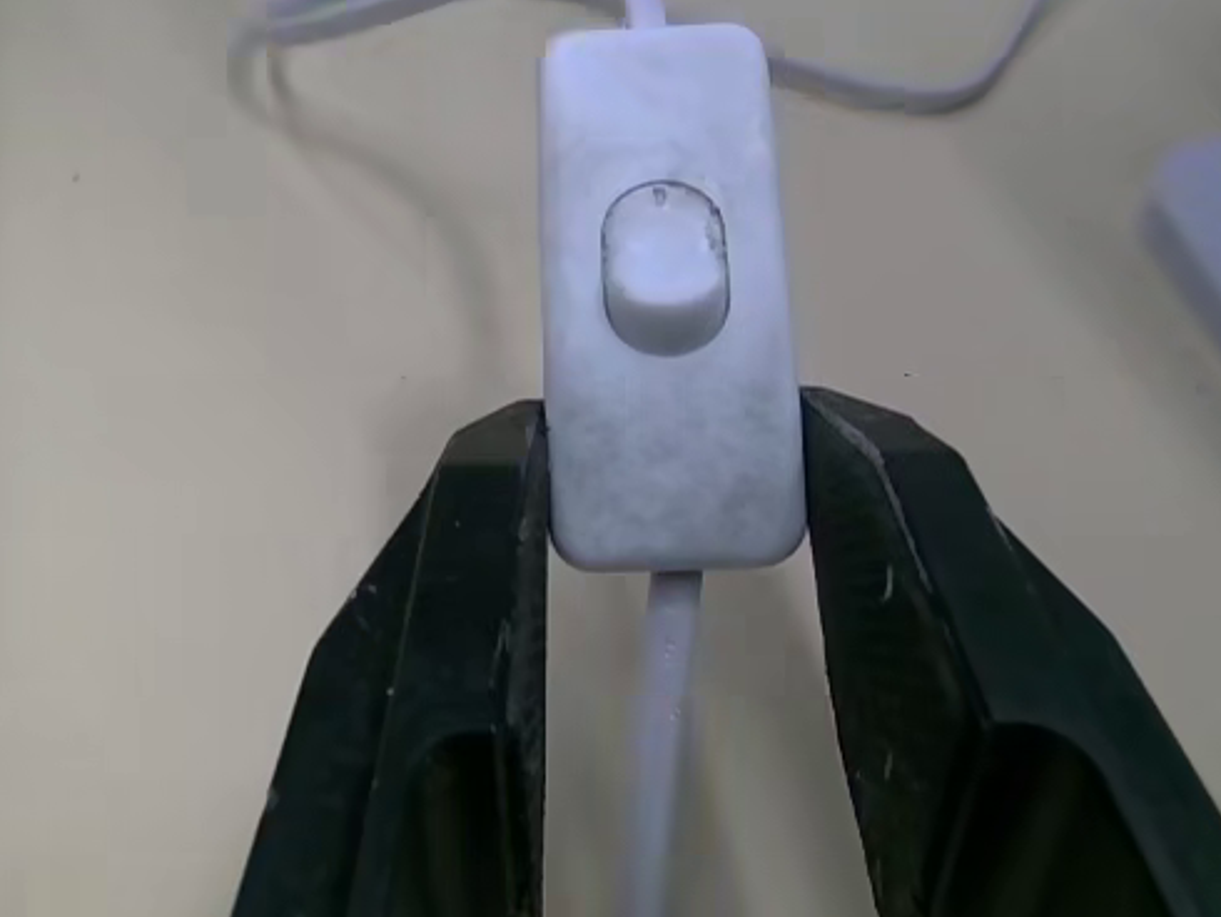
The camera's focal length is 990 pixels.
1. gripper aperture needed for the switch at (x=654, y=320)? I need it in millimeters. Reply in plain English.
The physical width of the switch at (x=654, y=320) comes out to 12 mm.
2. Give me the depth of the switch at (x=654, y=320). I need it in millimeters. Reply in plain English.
The range from the camera to the switch at (x=654, y=320) is 91 mm.
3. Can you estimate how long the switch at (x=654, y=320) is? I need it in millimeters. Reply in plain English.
The longest measurement of the switch at (x=654, y=320) is around 17 mm.
